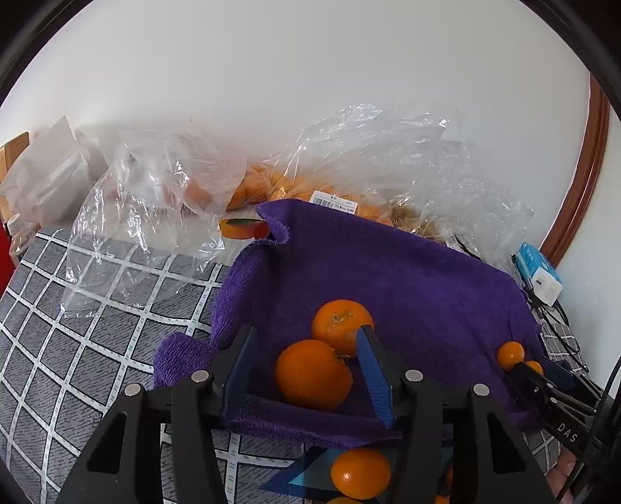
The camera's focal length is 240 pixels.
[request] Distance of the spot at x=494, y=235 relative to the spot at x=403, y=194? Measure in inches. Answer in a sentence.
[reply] The real-world distance between the spot at x=403, y=194 and the spot at x=494, y=235 is approximately 7.7 inches.
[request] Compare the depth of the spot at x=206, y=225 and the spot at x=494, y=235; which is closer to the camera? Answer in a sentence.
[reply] Of the spot at x=206, y=225 and the spot at x=494, y=235, the shallower in depth is the spot at x=206, y=225.
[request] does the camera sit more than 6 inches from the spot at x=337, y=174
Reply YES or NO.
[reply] YES
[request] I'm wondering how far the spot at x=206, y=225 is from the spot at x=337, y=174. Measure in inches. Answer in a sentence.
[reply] Going straight from the spot at x=337, y=174 to the spot at x=206, y=225 covers 7.6 inches.
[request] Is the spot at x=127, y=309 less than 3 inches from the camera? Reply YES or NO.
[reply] NO
